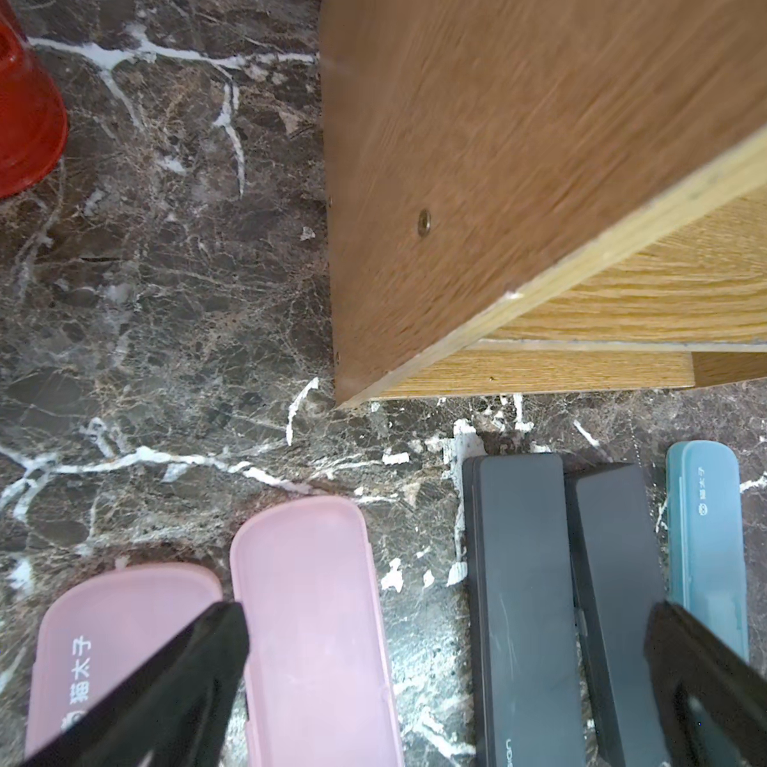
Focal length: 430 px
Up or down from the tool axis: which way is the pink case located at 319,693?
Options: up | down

down

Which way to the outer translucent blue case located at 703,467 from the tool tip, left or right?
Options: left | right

right

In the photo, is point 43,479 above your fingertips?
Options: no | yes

yes

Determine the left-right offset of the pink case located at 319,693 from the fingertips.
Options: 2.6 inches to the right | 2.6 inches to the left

2.6 inches to the left

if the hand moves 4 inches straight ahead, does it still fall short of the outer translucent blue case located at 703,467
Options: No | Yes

Yes

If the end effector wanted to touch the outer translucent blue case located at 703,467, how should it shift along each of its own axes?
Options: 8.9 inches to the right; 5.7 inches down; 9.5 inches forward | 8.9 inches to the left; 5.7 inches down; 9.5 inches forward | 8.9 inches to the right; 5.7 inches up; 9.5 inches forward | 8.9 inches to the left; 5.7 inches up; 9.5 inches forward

8.9 inches to the right; 5.7 inches down; 9.5 inches forward

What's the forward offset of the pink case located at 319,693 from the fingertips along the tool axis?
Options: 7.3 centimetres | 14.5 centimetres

7.3 centimetres

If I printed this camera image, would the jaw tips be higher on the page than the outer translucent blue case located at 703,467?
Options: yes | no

no

